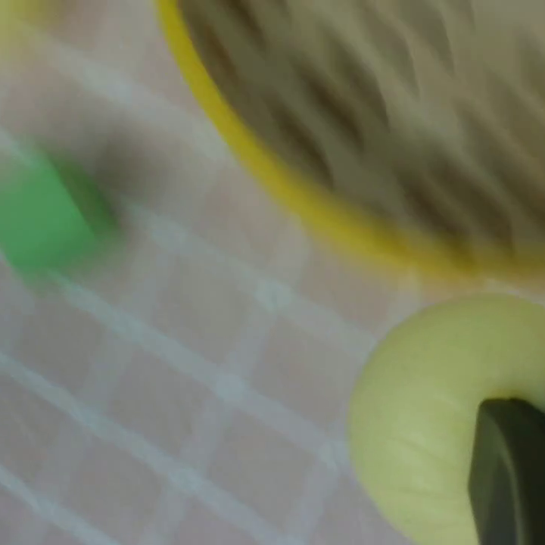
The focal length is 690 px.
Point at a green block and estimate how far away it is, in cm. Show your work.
Position in the image: (44, 209)
Edges: (14, 165), (77, 263)
Apparent size = √((77 − 14)² + (263 − 165)²) = 117 px
True size ≈ 4.1 cm
Depth = focal length × true size ÷ apparent size = 690 × 4.1 ÷ 117 = 24.2 cm
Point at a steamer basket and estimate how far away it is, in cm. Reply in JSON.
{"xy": [377, 99], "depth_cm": 23.9}
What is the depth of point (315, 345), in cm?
26.3
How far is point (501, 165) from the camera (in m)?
0.232
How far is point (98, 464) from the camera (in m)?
0.276
